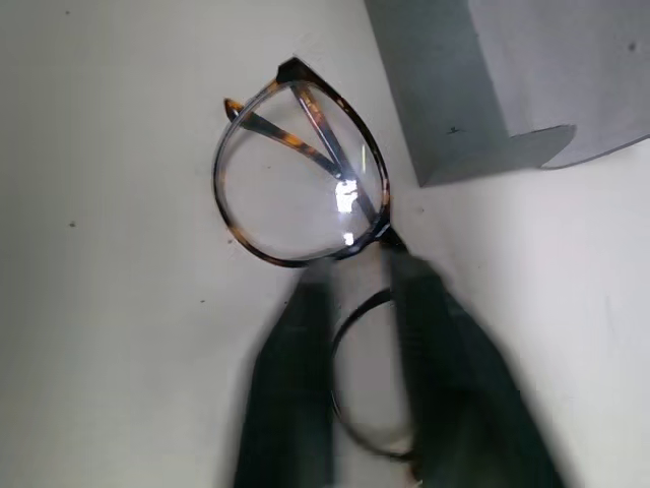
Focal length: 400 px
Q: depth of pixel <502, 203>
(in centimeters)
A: 15.2 cm
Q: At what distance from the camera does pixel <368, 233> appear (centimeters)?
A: 11.5 cm
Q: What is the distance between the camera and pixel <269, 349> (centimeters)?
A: 7.3 cm
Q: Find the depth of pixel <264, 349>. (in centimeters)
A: 7.5 cm
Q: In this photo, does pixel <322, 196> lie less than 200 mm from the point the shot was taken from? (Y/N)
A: Y
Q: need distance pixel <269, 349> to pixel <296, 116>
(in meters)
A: 0.077 m
